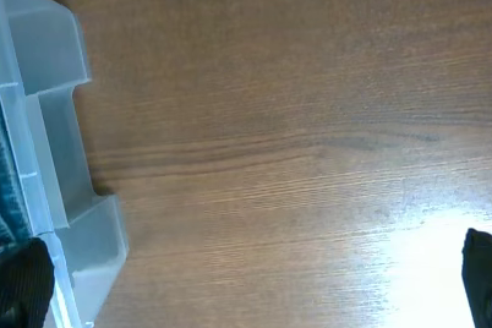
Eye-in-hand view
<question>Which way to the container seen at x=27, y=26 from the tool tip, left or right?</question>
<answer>left</answer>
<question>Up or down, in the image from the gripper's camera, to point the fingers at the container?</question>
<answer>up</answer>
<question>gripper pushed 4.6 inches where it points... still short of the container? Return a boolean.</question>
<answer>true</answer>
